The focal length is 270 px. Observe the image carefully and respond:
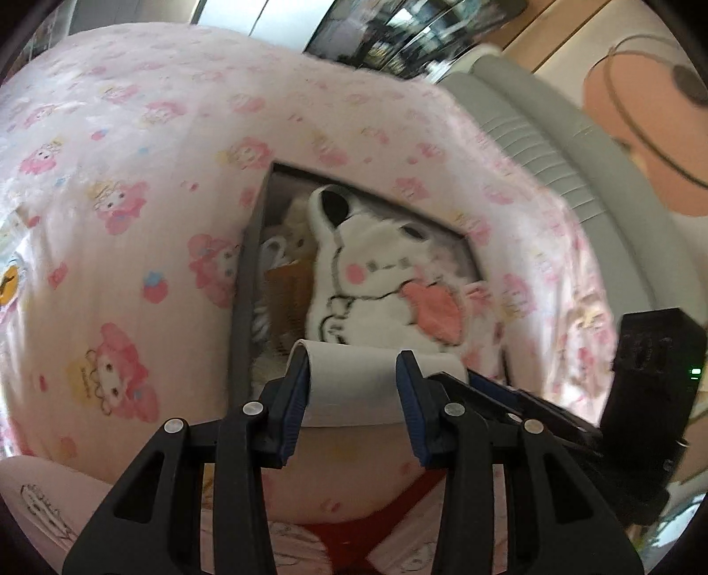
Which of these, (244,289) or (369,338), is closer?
(369,338)

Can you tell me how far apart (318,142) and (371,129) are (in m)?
0.220

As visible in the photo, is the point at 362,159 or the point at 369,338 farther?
the point at 362,159

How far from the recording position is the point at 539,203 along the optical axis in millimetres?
558

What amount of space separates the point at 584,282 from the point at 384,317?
1.974 feet

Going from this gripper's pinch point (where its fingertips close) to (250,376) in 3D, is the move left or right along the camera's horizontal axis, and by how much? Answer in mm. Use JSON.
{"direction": "left", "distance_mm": 63}

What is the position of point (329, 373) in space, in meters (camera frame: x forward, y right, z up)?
(0.121, -0.010, -0.039)

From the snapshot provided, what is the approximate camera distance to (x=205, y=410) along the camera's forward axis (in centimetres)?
20.1

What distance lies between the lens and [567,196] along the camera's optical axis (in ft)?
1.900

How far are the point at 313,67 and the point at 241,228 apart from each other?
0.831 metres

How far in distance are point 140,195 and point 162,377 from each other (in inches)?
8.47

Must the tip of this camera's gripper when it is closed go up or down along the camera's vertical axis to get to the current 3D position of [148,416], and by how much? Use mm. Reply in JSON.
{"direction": "down", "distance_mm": 76}

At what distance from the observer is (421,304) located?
221 millimetres

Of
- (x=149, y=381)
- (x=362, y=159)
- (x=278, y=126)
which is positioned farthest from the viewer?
(x=362, y=159)

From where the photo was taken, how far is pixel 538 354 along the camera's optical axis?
37.1cm

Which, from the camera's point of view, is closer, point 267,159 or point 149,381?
point 149,381

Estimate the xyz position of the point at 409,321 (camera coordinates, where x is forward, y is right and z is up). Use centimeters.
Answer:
(20.6, 4.4, -2.5)

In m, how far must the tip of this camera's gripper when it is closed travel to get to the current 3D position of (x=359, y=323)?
0.067

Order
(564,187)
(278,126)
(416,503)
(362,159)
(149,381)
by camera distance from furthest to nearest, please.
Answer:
(564,187), (362,159), (278,126), (416,503), (149,381)

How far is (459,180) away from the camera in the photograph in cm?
55.0

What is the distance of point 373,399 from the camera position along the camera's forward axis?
129 millimetres

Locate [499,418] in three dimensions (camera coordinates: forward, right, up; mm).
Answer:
(103, 68, -60)

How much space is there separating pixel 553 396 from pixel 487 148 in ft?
2.445

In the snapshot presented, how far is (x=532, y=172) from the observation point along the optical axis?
0.656 meters

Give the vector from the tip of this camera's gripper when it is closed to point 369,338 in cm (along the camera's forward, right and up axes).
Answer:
(6.0, 1.2, 0.0)

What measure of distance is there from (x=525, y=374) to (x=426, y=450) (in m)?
0.387

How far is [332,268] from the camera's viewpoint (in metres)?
0.213
